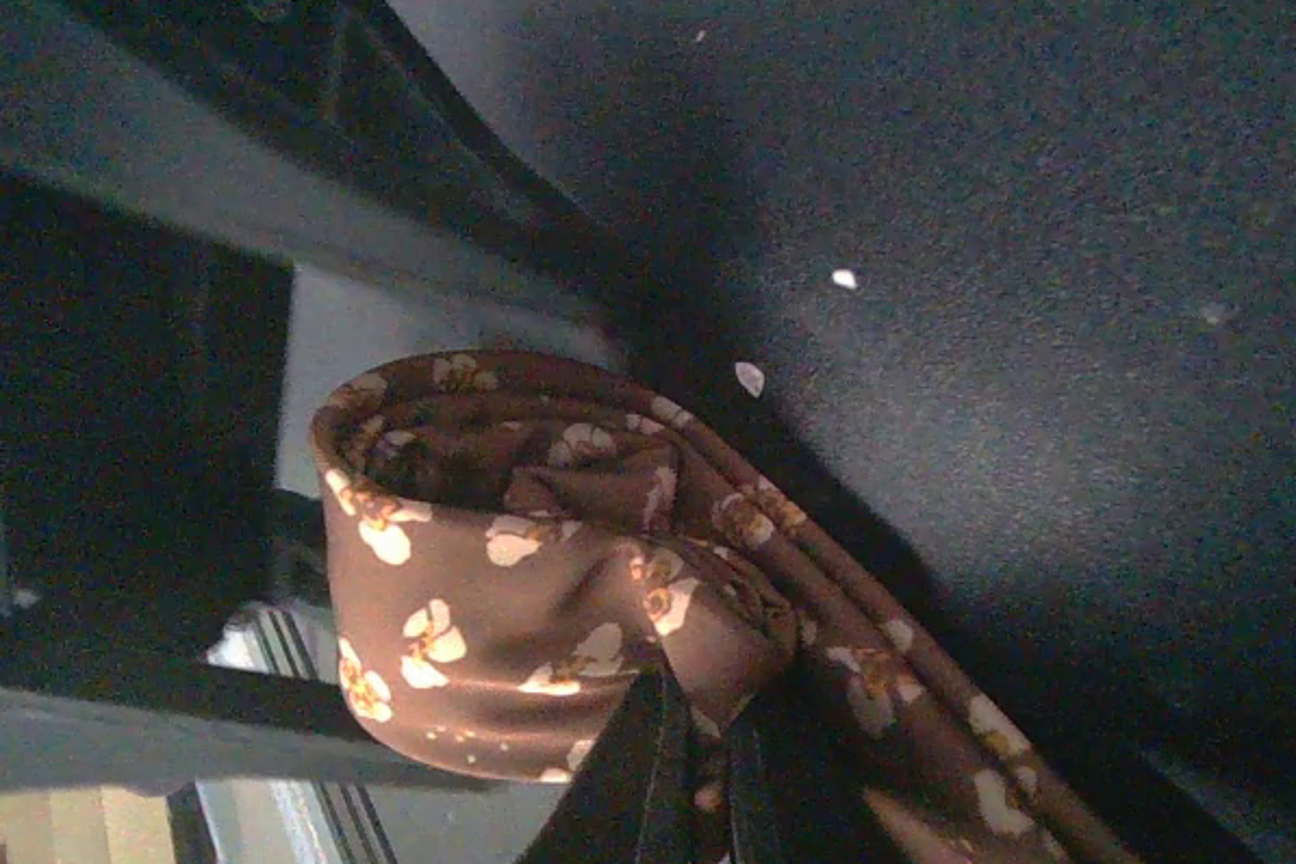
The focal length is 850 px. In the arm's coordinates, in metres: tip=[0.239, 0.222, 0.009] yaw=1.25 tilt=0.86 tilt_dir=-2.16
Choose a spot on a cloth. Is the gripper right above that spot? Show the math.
Cloth: at (548, 535)
Spot straight below the gripper: (765, 684)
Gap right in the image ≈ -0.007 m
Gap up in the image ≈ 0.023 m
Image right, in the arm's axes = (cos(yaw), sin(yaw)) = (cos(1.25), sin(1.25)) = (0.315, 0.949)
Image up, in the arm's axes = (-sin(yaw), cos(yaw)) = (-0.949, 0.315)
Move = gap right · image right + gap up · image up = -0.007 · (0.315, 0.949) + 0.023 · (-0.949, 0.315) = (-0.024, 0.001) m
Target = tip + move = (0.239, 0.222) + (-0.024, 0.001) = (0.215, 0.223) m
Length of the move = √((-0.024)² + 0.001²) = 0.024 m
Lined up (within 0.02 m)? 0.024 ≥ 0.02, so no
